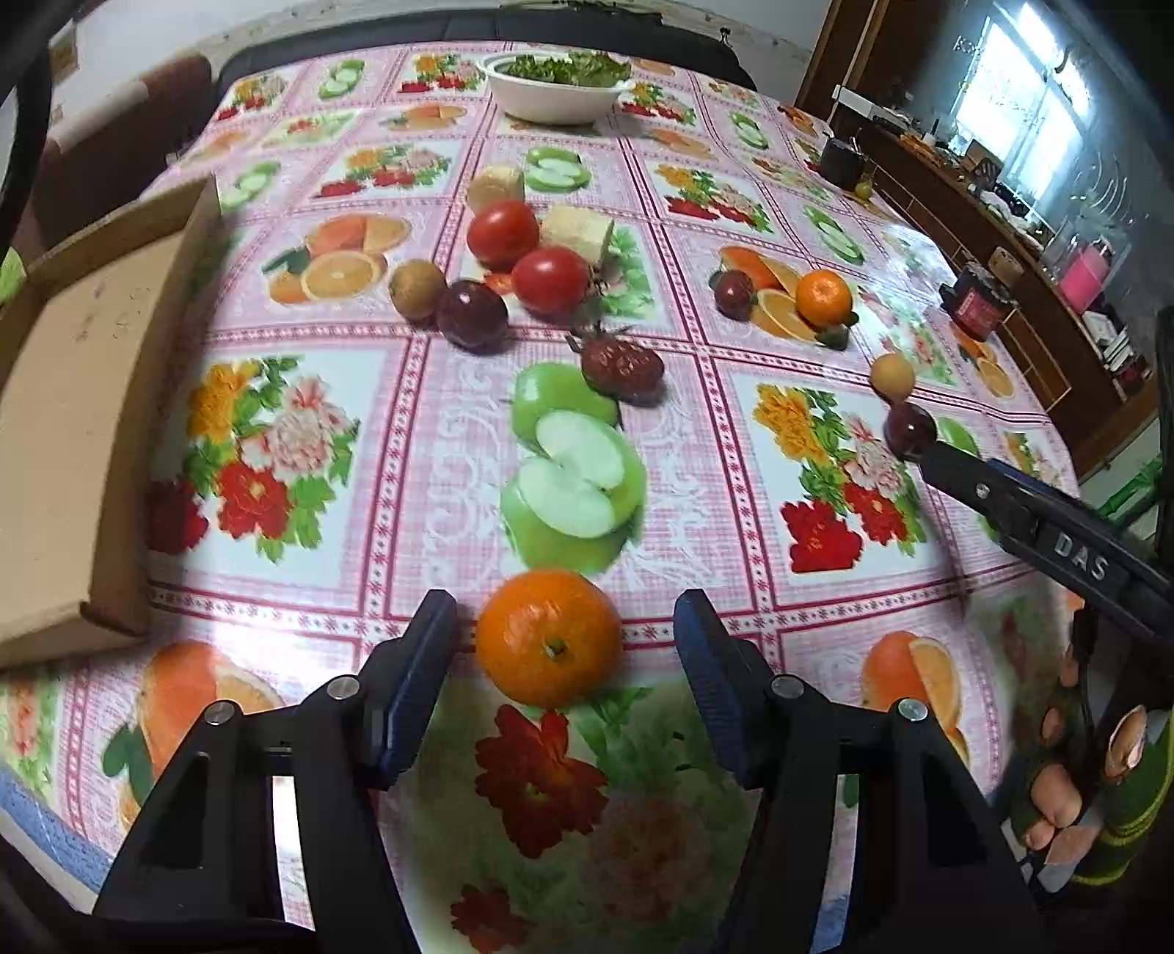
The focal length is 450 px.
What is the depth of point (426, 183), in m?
0.244
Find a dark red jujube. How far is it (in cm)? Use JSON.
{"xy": [622, 365], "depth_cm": 15.9}
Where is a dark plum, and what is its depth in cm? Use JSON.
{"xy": [472, 314], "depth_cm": 16.0}
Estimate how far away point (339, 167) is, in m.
0.251
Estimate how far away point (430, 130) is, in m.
0.292
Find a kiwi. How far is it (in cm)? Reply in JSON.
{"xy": [417, 288], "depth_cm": 16.2}
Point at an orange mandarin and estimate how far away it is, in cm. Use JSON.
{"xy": [549, 637], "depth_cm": 9.7}
